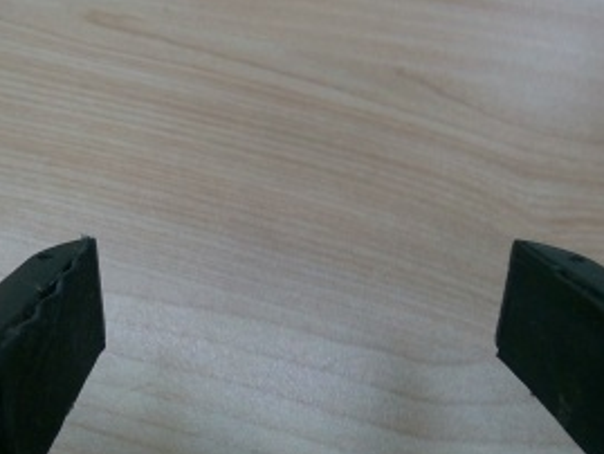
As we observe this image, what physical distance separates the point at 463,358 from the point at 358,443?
3.8 cm

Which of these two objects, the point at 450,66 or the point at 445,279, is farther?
the point at 450,66

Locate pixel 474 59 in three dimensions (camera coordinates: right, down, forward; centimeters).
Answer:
(6.2, -6.0, 18.2)

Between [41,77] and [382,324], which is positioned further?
[41,77]

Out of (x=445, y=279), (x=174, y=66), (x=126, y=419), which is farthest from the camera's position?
(x=174, y=66)

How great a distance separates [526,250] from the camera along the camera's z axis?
91mm

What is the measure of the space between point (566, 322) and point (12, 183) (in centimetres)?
15.1

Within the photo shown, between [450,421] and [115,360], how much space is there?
0.090 m

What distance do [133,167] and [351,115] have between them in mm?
74

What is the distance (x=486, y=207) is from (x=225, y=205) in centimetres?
8.1

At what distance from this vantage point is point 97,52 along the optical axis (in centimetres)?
17.0

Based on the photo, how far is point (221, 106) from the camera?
0.164 metres

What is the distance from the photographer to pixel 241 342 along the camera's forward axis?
5.22 inches

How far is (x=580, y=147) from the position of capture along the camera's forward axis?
17.0cm

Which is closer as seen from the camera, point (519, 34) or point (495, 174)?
point (495, 174)

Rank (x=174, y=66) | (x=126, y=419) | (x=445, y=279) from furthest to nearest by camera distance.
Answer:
(x=174, y=66) > (x=445, y=279) > (x=126, y=419)

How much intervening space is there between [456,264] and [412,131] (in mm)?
47

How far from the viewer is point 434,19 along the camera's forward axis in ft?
0.621

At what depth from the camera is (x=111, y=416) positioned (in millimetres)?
121

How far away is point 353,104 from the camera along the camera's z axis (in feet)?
0.555

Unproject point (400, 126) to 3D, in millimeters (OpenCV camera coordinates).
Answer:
(32, -33, 167)

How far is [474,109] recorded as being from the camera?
0.567 ft

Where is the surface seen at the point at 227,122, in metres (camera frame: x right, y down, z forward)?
(-0.025, -0.035, 0.162)
